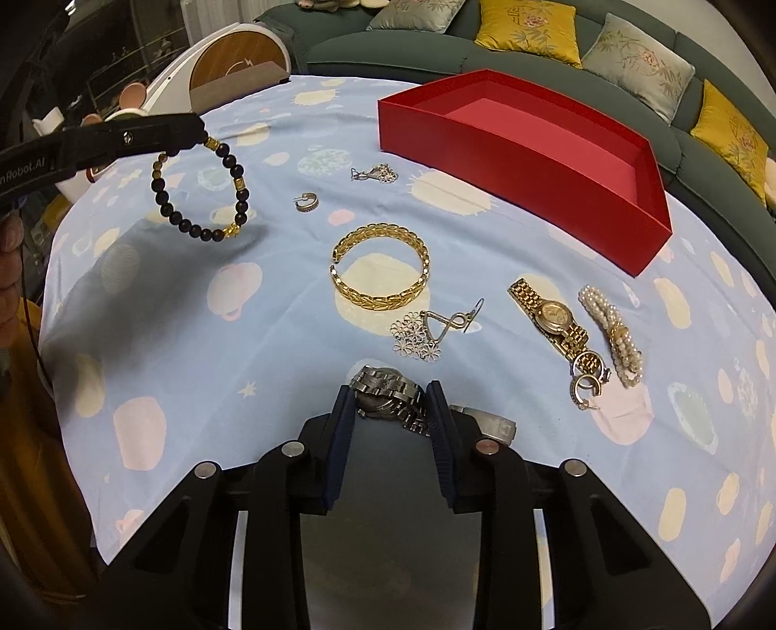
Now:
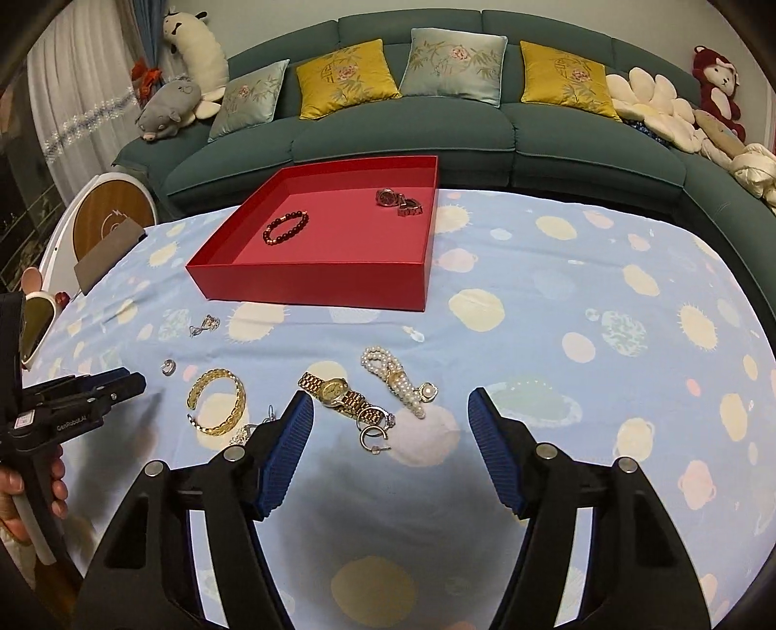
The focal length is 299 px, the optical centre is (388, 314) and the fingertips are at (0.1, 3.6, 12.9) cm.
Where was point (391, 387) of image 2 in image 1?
[615, 340]
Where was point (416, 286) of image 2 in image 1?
[650, 250]
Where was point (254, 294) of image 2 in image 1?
[453, 167]
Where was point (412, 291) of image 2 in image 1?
[642, 253]
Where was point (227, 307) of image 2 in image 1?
[410, 166]
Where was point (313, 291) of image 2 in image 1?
[534, 195]
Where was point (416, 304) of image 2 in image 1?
[634, 268]
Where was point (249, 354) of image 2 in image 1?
[442, 225]
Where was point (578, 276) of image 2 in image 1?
[731, 323]
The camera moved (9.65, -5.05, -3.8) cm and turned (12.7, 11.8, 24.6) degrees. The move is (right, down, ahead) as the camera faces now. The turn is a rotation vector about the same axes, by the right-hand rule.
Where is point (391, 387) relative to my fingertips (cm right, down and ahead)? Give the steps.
In image 1: (615, 340)
Lens distortion: too large to triangulate
Depth by eye ≈ 19.1 cm
Right of the camera = (x − centre x) × depth ÷ focal length = (391 − 388) × 19.1 ÷ 299 = 0.2 cm
Down from the camera = (y − centre y) × depth ÷ focal length = (387 − 314) × 19.1 ÷ 299 = 4.7 cm
From the fingertips = (right, down, depth) − fingertips = (0.2, 4.7, 19.1) − (0.1, 3.6, 12.9) = (0.1, 1.1, 6.2) cm
Between the fingers? no
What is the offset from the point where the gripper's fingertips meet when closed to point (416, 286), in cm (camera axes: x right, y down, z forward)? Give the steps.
In image 1: (650, 250)
Lens distortion: too large to triangulate
Depth by eye ≈ 22.0 cm
Right of the camera = (x − centre x) × depth ÷ focal length = (416 − 388) × 22.0 ÷ 299 = 2.1 cm
Down from the camera = (y − centre y) × depth ÷ focal length = (286 − 314) × 22.0 ÷ 299 = -2.1 cm
From the fingertips = (right, down, depth) − fingertips = (2.1, -2.1, 22.0) − (0.1, 3.6, 12.9) = (2.0, -5.7, 9.1) cm
Between the fingers? no
